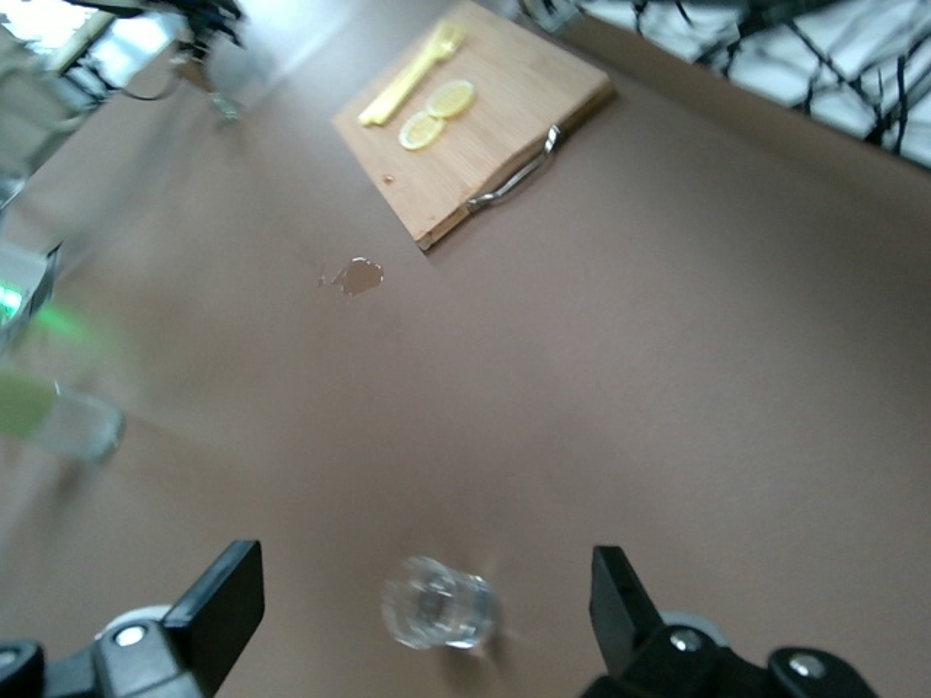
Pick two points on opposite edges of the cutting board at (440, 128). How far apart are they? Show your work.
True size: about 24.0 cm
Edges: (373, 184), (546, 41)
Size in pixels = sqrt((546 - 373)^2 + (184 - 41)^2) = 224 px
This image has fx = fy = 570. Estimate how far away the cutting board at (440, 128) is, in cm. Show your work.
Depth = focal length * true size / size in pixels = 570 * 24.0 / 224 = 61.1 cm
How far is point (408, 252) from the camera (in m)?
0.577
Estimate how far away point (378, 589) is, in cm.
41.3
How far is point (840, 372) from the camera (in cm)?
32.6
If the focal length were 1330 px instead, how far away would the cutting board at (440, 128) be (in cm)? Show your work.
Depth = focal length * true size / size in pixels = 1330 * 24.0 / 224 = 142.5 cm
